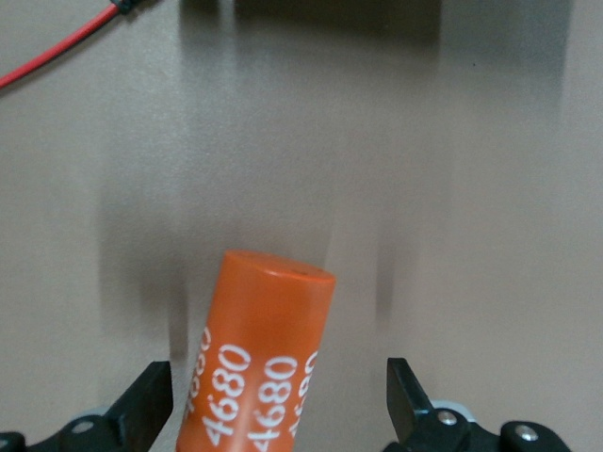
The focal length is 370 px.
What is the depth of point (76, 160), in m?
0.15
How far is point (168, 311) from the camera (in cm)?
15.8
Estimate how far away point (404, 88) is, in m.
0.17
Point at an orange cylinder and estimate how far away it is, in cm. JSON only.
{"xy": [260, 341], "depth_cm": 12.5}
